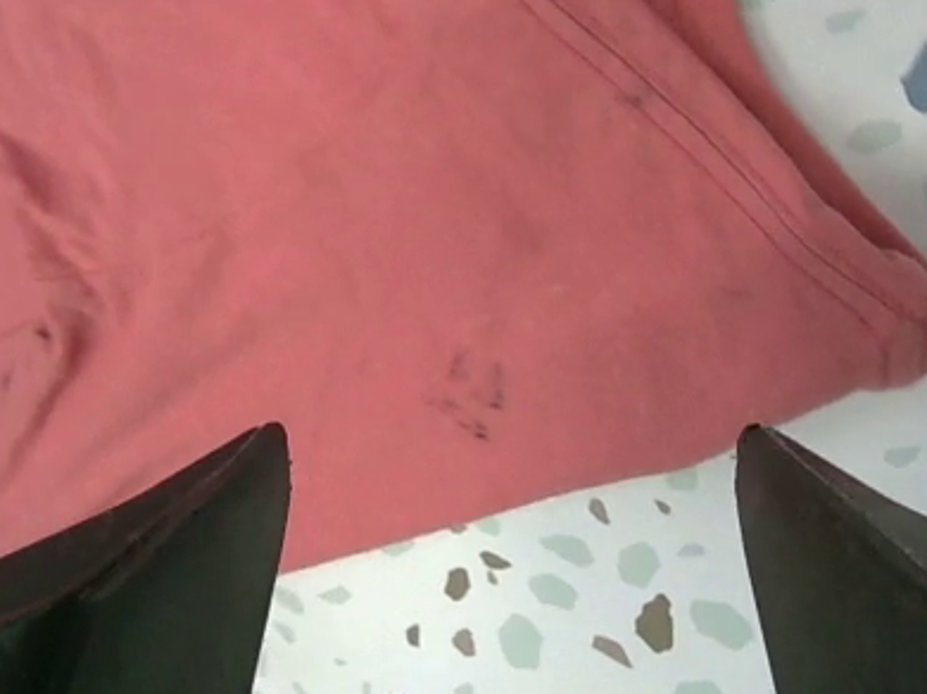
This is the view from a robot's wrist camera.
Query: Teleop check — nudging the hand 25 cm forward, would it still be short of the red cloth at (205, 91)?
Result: No.
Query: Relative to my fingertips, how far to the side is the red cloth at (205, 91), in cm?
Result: 9.4 cm left.
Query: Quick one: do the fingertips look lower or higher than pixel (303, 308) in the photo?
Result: Lower.
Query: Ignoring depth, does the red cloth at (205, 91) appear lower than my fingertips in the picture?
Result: No.
